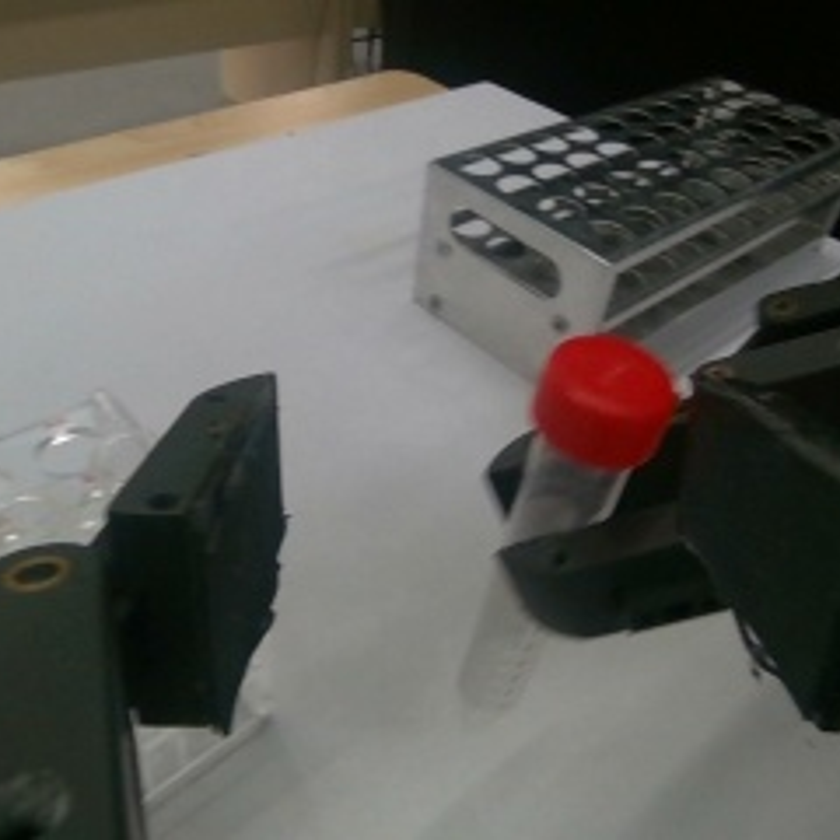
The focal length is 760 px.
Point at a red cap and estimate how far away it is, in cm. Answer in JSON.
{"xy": [603, 397], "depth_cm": 11.1}
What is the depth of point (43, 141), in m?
1.944
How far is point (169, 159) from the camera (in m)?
0.508
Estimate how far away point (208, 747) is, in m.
0.211
